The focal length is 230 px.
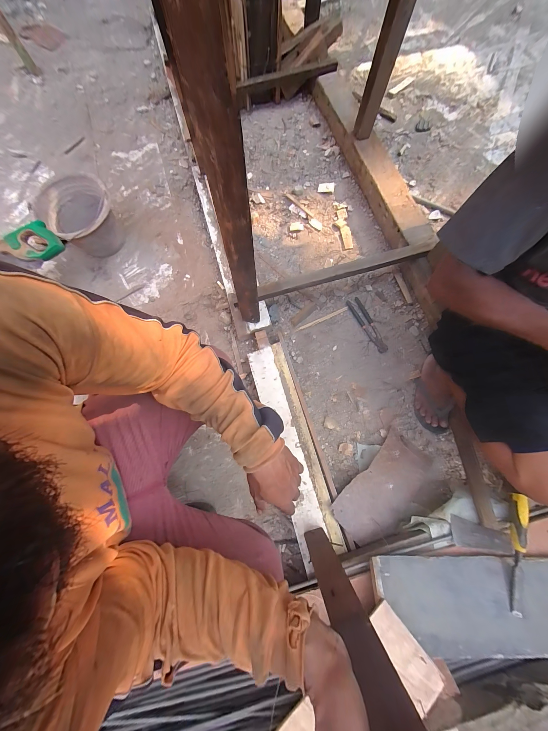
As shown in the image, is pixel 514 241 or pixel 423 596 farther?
pixel 423 596

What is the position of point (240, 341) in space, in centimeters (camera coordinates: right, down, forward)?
(-11.4, -8.0, 78.4)

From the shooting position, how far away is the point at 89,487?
243 millimetres

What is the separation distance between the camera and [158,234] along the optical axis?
90.4cm

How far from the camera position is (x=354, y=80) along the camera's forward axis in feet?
3.618

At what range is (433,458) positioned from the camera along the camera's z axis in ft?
2.328

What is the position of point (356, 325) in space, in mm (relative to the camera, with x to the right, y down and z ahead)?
(293, -140, 818)

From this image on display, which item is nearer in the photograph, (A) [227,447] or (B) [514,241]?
(B) [514,241]

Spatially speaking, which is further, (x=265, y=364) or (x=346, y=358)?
(x=346, y=358)

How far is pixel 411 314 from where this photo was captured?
0.817 m

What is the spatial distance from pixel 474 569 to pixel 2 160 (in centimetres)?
215.7

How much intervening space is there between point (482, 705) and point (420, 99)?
6.646 feet

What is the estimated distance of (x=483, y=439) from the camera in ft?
1.713

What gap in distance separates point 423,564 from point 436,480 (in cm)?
25.0

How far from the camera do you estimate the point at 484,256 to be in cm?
41.4

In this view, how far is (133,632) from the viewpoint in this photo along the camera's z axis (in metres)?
0.223

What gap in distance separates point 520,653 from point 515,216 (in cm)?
81.5

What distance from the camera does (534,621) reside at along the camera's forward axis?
1.568 feet

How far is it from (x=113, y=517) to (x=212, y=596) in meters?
0.148

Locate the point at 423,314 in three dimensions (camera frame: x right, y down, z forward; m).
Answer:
(0.526, -0.179, 0.811)

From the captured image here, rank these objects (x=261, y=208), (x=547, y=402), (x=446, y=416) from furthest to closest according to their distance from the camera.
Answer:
(x=261, y=208)
(x=446, y=416)
(x=547, y=402)

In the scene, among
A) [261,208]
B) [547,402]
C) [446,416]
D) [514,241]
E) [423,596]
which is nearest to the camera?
[514,241]

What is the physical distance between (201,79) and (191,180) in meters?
0.902
